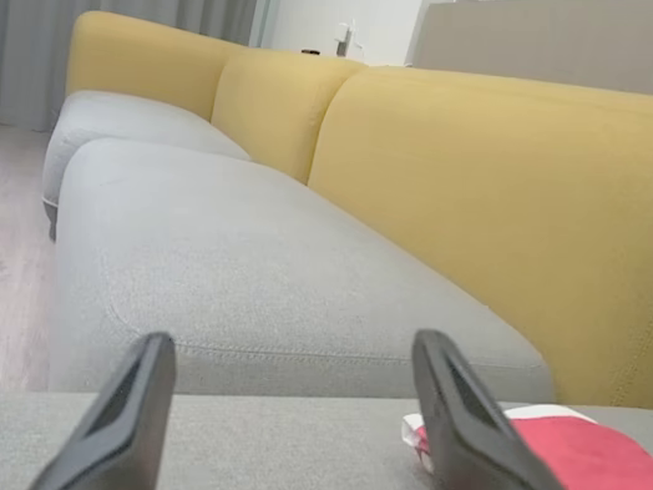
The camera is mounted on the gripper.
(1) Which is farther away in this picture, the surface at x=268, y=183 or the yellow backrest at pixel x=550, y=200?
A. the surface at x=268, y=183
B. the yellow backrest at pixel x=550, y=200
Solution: A.
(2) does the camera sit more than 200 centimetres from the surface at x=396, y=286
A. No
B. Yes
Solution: A.
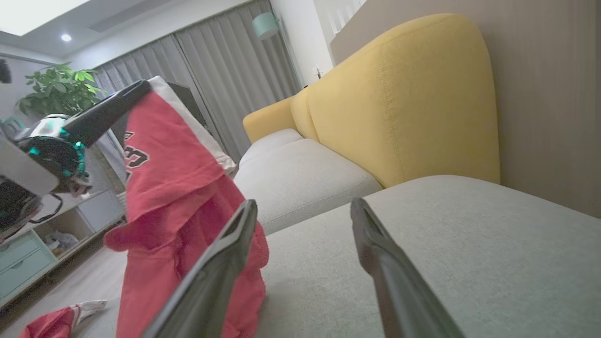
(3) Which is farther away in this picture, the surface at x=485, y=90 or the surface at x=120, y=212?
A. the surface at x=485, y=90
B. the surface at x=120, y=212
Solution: B.
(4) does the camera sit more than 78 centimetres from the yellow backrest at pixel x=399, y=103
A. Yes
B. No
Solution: B.
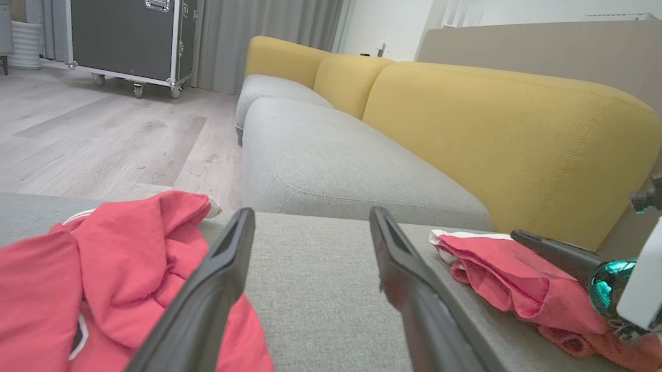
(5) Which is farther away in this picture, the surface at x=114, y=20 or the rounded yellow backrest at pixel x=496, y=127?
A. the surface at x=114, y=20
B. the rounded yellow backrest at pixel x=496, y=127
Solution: A.
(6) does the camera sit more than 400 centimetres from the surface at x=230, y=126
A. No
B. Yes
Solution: A.
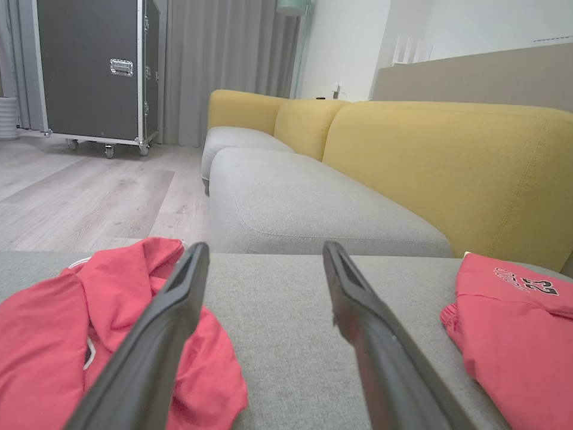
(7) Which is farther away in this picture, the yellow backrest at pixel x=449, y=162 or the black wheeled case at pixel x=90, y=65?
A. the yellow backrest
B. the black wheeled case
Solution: B.
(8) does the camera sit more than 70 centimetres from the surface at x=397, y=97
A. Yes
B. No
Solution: A.
